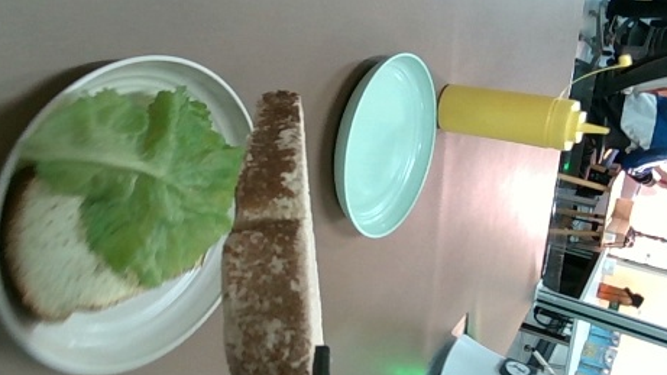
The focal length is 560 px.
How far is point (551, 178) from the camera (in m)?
1.511
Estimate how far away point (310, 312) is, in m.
0.129
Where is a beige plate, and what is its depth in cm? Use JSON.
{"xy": [116, 342], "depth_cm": 36.1}
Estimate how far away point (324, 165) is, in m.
0.560
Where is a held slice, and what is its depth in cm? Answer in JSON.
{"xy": [275, 277], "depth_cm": 12.7}
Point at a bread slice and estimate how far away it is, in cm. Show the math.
Position in the image: (49, 249)
Edges: (14, 284), (85, 235)
Size in the image = √((85 − 14)² + (284 − 235)²) = 86 px
Actual size ≈ 4.5 cm
Distance from the camera = focal length × actual size / size in the image = 560 × 4.5 / 86 = 29.3 cm
